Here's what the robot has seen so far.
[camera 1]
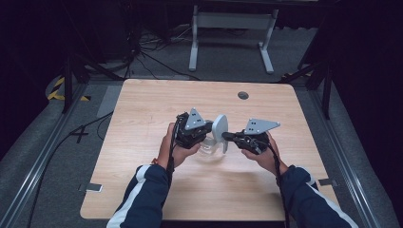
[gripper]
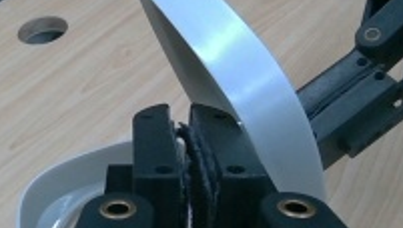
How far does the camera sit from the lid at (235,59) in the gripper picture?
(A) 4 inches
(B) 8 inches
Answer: (A)
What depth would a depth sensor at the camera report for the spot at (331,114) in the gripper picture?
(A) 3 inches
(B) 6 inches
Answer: (B)
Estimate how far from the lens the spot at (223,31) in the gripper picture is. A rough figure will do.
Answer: 5 inches
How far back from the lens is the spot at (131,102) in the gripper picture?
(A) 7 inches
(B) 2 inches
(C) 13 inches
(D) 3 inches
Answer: (C)
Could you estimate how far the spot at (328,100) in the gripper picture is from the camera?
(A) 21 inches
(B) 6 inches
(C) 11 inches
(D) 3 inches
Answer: (B)
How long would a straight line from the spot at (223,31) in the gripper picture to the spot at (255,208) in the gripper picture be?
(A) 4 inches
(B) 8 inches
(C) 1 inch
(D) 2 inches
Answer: (D)
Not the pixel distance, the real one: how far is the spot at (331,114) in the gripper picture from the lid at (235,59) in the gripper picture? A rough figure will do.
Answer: 2 inches
